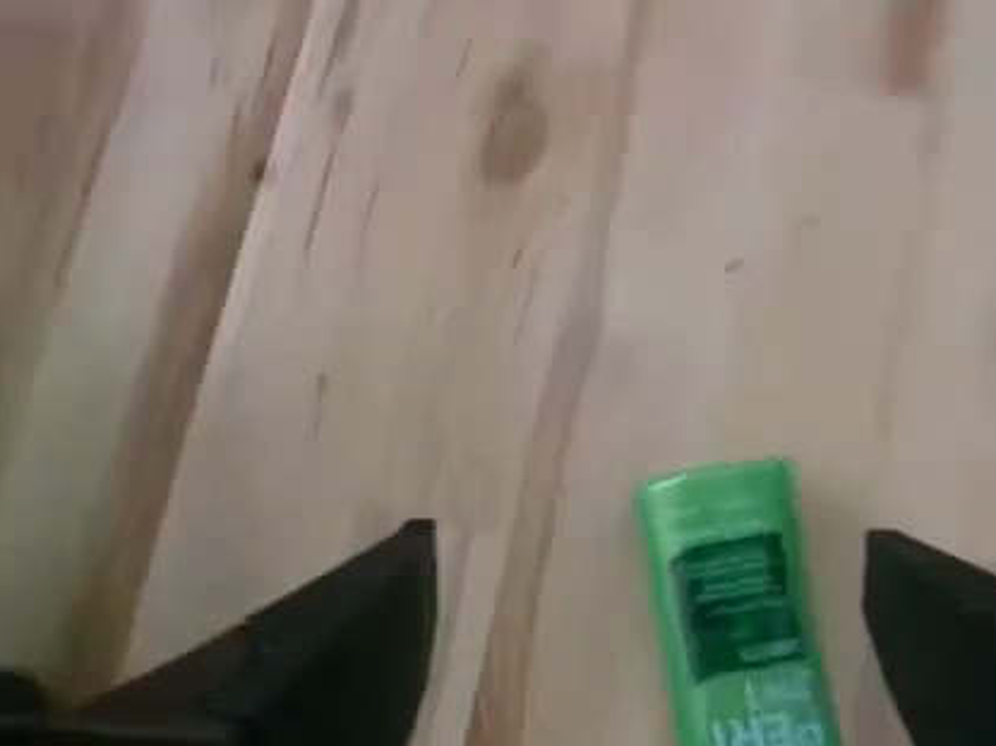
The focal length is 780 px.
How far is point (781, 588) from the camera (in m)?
0.181
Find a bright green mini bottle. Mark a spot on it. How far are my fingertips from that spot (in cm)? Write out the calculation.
Where the fingertips would meet: pixel (647, 576), depth ≈ 11.0 cm
Bright green mini bottle: pixel (740, 653), depth ≈ 17.7 cm
Forward = object depth − fingertip depth = 17.7 − 11.0 = 6.7 cm
Right of the fingertips ≈ 2.7 cm
Down from the fingertips ≈ 3.0 cm
Distance = √(forward² + right² + down²) = √(6.7² + 2.7² + 3.0²) = 7.8 cm
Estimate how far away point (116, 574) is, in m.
0.203
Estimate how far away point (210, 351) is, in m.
0.212
